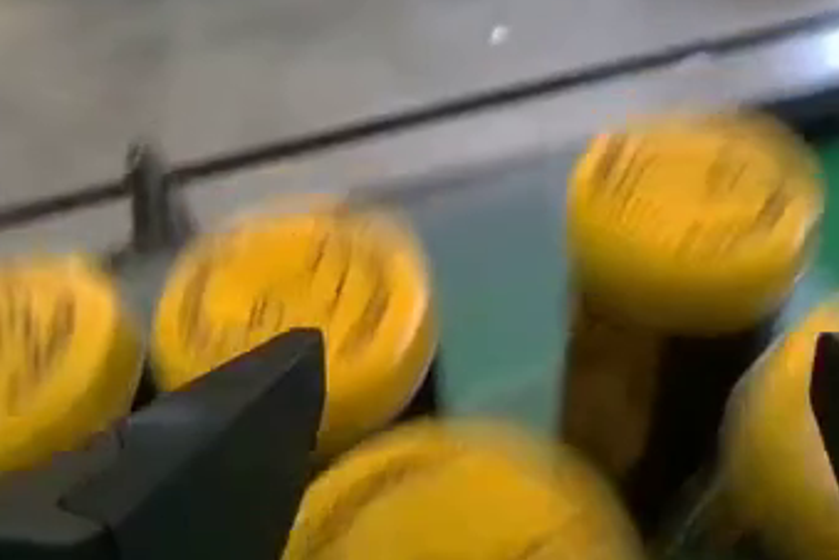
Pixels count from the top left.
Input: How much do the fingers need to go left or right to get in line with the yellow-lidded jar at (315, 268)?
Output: left 1.5 inches
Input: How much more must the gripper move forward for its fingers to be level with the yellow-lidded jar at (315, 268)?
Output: 1.5 inches
